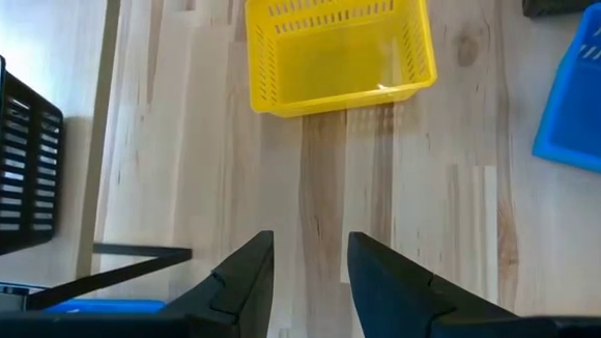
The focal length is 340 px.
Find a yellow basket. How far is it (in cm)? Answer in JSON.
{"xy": [342, 51], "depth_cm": 34.7}
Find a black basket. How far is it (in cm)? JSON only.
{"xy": [6, 120], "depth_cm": 18.2}
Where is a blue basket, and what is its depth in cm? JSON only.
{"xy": [575, 141], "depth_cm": 28.6}
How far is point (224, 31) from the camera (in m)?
0.38
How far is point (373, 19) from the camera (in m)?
0.34
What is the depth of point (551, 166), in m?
0.29
